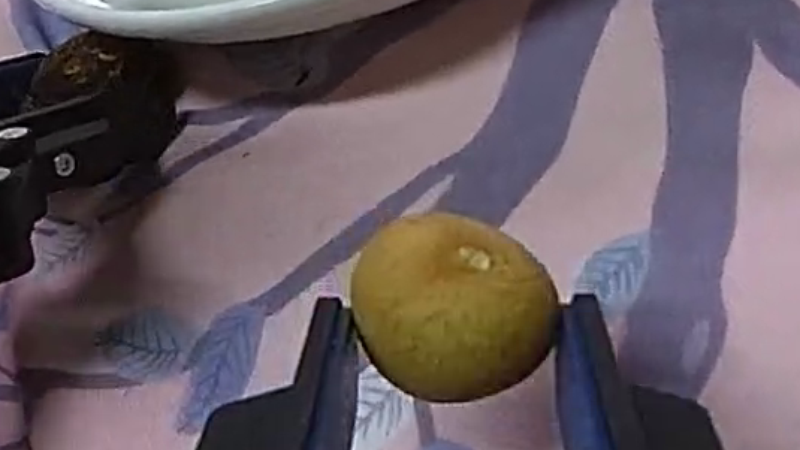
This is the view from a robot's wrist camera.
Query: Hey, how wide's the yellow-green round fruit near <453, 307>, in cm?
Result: 2.7 centimetres
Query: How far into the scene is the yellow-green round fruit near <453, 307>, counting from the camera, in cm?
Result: 11.0 centimetres
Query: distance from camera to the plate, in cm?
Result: 18.0 centimetres
